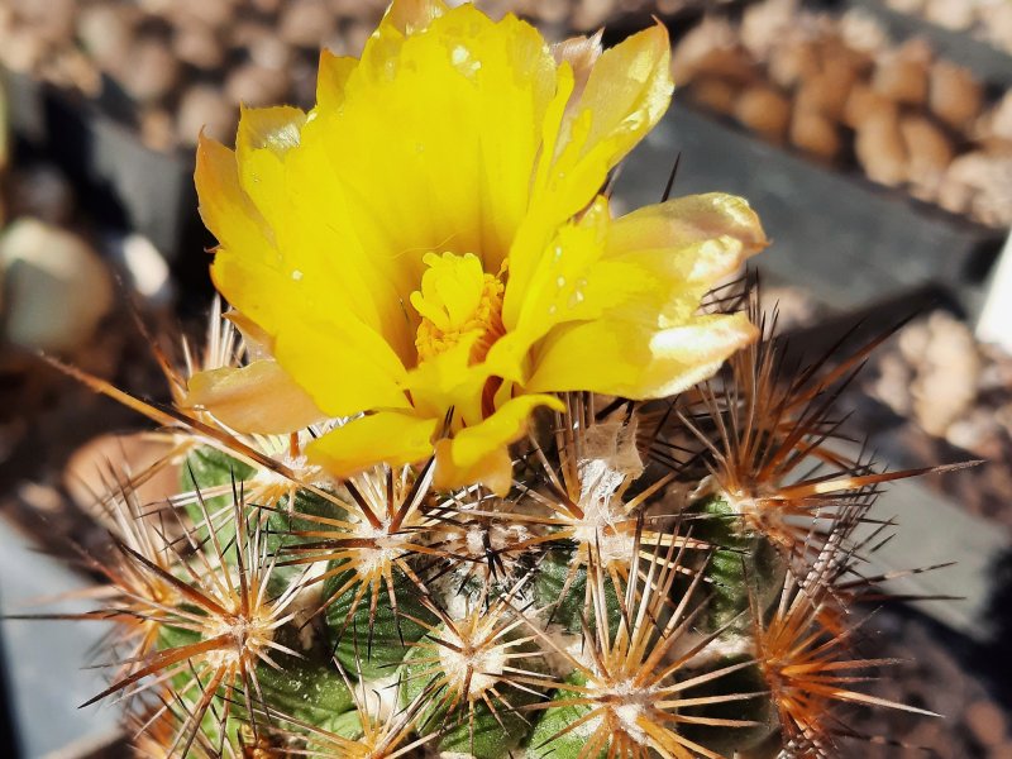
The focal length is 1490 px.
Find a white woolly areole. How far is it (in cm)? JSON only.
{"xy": [607, 487], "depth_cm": 12.6}
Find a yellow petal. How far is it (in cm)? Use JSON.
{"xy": [636, 354], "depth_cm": 11.2}
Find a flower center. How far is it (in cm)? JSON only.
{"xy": [457, 306], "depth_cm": 12.1}
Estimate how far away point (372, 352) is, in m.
0.11
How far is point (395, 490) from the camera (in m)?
0.13
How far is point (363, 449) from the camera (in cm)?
10.8
